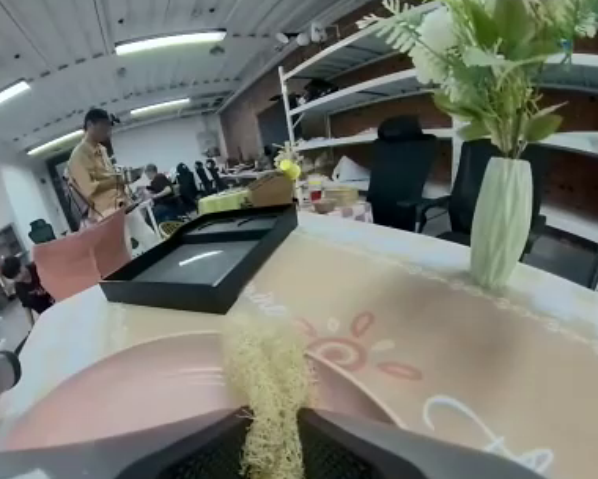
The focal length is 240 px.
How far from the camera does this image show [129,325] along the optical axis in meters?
0.221

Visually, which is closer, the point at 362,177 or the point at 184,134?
the point at 362,177

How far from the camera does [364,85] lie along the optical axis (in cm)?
185.8

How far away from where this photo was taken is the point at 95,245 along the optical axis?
1078mm

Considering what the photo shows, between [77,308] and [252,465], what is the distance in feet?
1.282

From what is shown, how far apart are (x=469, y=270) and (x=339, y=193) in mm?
975

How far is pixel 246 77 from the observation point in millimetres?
4267

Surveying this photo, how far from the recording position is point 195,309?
230 millimetres

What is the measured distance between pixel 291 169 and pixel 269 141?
9.997 feet

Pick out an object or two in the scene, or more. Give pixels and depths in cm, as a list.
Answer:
- plate [126, 383]: 12.4 cm
- sponge [271, 407]: 8.9 cm

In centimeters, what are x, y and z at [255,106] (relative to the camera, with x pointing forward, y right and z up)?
(431.0, -76.4, 252.8)

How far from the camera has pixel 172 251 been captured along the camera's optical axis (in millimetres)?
427

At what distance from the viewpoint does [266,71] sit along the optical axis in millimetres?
3704

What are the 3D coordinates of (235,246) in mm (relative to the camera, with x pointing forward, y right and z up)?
(392, -107, -10)

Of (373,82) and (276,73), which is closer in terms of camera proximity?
(373,82)

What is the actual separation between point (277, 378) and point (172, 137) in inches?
238.28

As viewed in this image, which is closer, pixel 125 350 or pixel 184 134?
pixel 125 350

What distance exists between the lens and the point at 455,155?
1.377m
